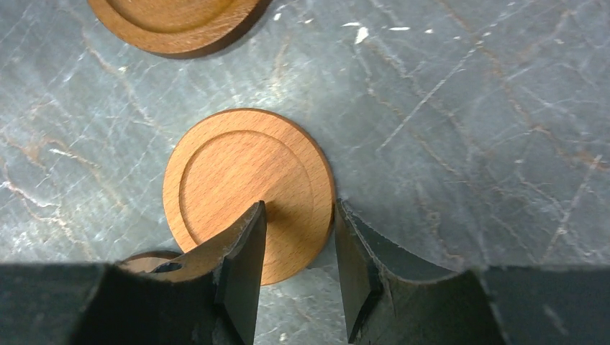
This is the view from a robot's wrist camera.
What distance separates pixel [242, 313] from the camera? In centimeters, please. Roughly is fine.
Roughly 9 cm.
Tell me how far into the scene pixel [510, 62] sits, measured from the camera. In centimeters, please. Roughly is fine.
Roughly 14 cm.
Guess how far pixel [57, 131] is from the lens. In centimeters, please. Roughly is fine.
Roughly 18 cm.
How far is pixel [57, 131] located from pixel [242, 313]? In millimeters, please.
Roughly 169 mm.
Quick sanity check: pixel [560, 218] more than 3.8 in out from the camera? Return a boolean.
True
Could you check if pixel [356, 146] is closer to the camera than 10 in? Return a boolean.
True
